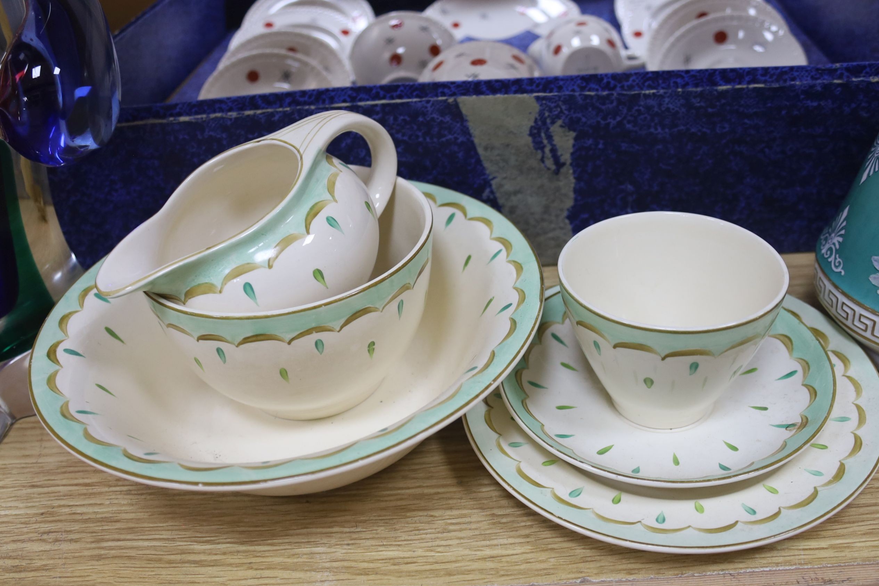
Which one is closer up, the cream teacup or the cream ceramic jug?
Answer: the cream ceramic jug
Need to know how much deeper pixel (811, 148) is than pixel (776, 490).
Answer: about 100 mm
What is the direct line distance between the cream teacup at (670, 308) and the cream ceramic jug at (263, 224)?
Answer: about 195 mm
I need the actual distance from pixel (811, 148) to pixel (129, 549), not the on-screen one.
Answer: about 363 mm
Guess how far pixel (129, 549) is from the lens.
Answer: about 406 mm
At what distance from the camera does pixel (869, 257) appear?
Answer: about 438 mm
